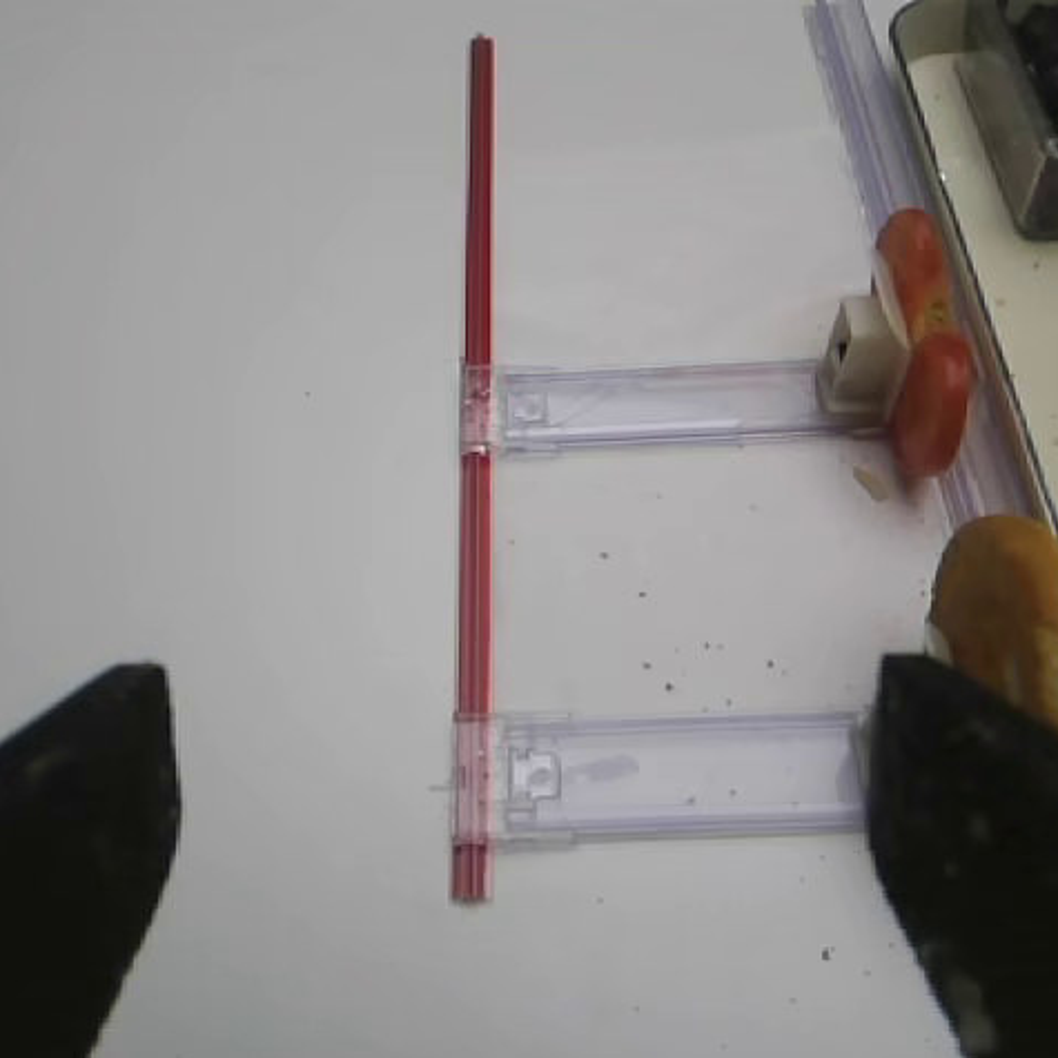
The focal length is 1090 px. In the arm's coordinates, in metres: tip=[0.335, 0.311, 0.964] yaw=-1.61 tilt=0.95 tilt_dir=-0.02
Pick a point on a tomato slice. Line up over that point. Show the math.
Tomato slice: pixel (932, 406)
Spot straight below the gripper: (540, 1011)
Gap right in the image ≈ 0.126 m
Gap up in the image ≈ 0.163 m
Image right, in the arm's axes = (cos(yaw), sin(yaw)) = (cos(-1.61), sin(-1.61)) = (-0.039, -0.999)
Image up, in the arm's axes = (-sin(yaw), cos(yaw)) = (0.999, -0.039)
Move = gap right * image right + gap up * image up = 0.126 * (-0.039, -0.999) + 0.163 * (0.999, -0.039) = (0.158, -0.132) m
Goal = tip + move = (0.335, 0.311) + (0.158, -0.132) = (0.493, 0.179) m
Length of the move = sqrt(0.158^2 + (-0.132)^2) = 0.206 m
Already lined up (within 0.02 m)? 0.206 >= 0.02, so no
